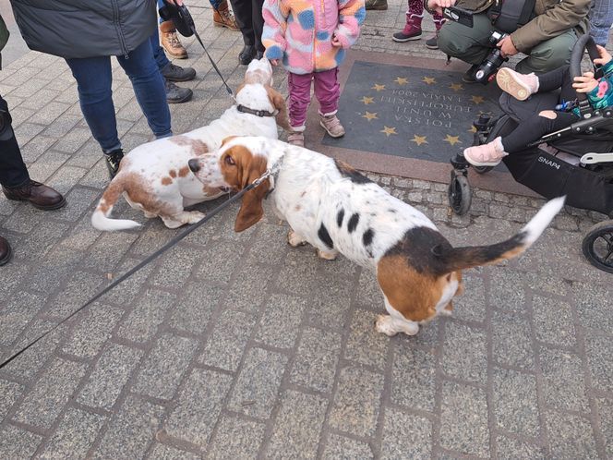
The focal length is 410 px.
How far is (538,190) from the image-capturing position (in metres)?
3.25

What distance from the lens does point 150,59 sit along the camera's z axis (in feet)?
11.5

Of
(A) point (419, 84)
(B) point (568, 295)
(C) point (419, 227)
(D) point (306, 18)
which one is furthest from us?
(A) point (419, 84)

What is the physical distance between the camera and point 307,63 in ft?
12.1

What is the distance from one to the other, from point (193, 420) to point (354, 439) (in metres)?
0.92

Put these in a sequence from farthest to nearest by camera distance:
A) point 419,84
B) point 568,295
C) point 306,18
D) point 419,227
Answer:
point 419,84
point 306,18
point 568,295
point 419,227

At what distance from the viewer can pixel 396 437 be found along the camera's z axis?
2283mm

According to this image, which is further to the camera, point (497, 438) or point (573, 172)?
point (573, 172)

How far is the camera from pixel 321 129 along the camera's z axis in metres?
4.44

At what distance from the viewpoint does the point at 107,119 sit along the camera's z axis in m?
3.48

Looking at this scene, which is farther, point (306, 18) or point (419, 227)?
point (306, 18)

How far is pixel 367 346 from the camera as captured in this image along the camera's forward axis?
2662 mm

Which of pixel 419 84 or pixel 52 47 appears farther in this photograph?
pixel 419 84

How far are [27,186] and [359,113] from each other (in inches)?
129

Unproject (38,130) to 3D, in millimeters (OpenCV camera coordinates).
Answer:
(-2902, -1074, 4465)

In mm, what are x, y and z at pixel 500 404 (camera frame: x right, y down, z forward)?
(1131, 1012, 2400)

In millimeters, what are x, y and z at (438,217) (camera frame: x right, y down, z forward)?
(1121, -105, 3492)

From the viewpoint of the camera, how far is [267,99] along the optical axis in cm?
333

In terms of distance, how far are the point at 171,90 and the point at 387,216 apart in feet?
11.8

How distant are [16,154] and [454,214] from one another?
3.65 metres

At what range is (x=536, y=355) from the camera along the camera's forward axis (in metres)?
2.60

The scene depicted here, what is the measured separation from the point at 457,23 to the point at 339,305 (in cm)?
356

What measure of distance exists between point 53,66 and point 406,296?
18.8 ft
